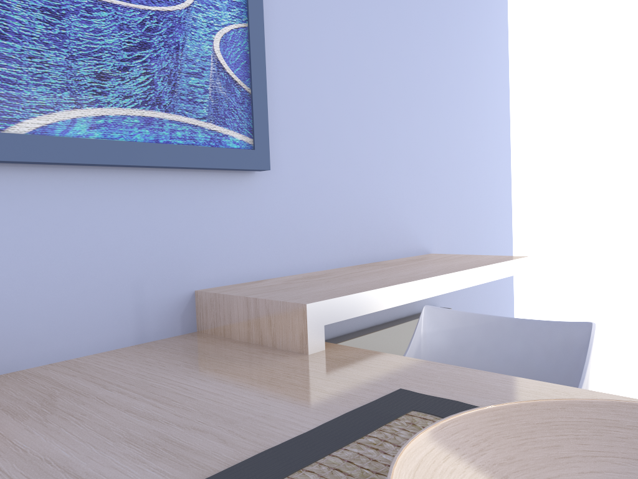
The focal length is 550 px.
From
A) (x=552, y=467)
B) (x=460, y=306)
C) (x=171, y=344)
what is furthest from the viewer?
(x=460, y=306)

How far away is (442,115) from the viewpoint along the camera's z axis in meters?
2.63

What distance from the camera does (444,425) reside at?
66 cm

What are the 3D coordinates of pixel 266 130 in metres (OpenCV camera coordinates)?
(-0.16, -0.34, 1.73)

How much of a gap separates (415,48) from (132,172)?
1.51 m

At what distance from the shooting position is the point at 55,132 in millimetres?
1266

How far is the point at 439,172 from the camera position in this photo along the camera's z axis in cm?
262

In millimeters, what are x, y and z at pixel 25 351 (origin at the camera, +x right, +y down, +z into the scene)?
(-684, 260, 1286)

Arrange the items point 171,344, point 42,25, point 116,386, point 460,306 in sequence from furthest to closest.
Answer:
point 460,306 > point 171,344 > point 42,25 > point 116,386

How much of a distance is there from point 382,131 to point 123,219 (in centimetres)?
120

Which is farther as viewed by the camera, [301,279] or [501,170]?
[501,170]

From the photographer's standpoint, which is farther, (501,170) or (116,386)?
(501,170)

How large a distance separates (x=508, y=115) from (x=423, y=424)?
2.67 meters

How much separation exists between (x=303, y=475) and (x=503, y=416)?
266mm

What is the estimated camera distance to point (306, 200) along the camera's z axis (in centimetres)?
197

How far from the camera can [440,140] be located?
8.59 ft

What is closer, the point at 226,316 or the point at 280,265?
the point at 226,316

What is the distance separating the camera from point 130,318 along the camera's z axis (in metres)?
1.48

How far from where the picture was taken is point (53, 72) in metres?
1.26

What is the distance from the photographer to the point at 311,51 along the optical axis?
77.9 inches

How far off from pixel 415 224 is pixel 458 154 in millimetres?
517

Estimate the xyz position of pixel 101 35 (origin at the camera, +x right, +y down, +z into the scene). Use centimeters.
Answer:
(-53, -49, 134)

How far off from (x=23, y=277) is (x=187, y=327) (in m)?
0.48
